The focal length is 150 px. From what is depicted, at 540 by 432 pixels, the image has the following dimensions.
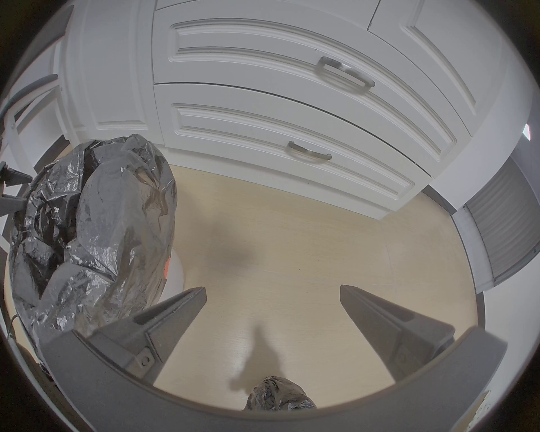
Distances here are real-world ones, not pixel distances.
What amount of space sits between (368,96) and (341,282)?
425 mm

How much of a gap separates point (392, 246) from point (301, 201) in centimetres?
39.6

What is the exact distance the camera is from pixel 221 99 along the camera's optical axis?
243 millimetres

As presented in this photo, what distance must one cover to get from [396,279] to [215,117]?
70.6 centimetres

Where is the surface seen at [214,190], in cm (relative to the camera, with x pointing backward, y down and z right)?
(-40.4, -7.4, -16.1)

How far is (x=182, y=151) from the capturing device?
0.370m

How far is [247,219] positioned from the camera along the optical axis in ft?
1.243

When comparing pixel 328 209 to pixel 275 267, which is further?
pixel 328 209

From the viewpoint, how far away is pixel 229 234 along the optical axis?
0.344 metres

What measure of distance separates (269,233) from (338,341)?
0.317m

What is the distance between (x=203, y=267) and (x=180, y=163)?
1.117ft

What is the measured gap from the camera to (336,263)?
364 mm

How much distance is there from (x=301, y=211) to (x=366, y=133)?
26.8 cm

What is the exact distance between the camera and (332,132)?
0.273 meters

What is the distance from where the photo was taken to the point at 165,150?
37.1 centimetres

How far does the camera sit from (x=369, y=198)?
40.2 centimetres

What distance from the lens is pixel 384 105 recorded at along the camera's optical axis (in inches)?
7.74

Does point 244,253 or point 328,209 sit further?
point 328,209

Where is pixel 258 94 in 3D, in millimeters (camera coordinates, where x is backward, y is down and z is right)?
(-231, -236, -22)

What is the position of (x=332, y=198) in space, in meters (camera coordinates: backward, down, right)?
(-0.448, -0.059, 0.204)

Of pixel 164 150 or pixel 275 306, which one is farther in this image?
pixel 164 150
